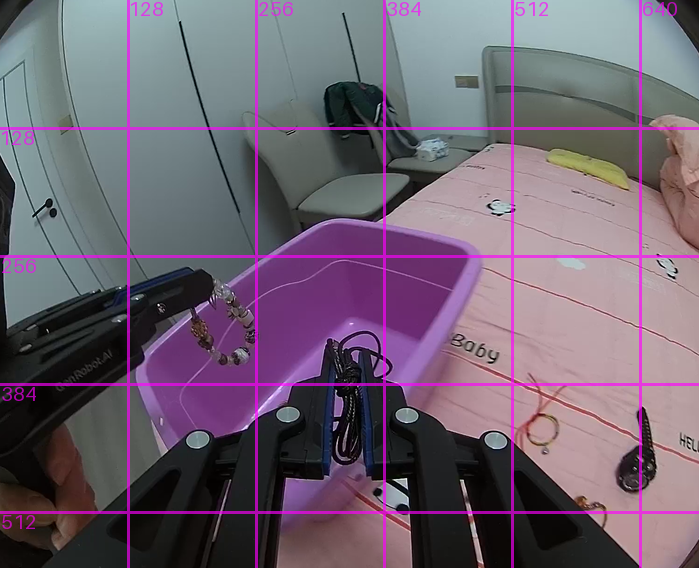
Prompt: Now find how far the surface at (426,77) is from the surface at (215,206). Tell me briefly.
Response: About 1682 mm, straight-line.

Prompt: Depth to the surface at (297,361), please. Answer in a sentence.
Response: I'd say 439 mm.

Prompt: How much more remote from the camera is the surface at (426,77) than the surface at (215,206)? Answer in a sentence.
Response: I'd say 486 mm.

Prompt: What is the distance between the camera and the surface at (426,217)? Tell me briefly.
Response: Roughly 771 mm.

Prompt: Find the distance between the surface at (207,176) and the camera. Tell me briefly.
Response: Around 1043 mm.

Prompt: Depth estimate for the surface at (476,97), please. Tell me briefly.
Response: 1473 mm from the camera.

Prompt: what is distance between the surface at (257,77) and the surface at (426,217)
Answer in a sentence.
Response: They're about 1027 mm apart.

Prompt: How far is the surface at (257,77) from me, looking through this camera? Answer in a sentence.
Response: The surface at (257,77) sits about 1017 mm away.

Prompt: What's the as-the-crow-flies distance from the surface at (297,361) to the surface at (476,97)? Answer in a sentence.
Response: My estimate is 1949 mm.

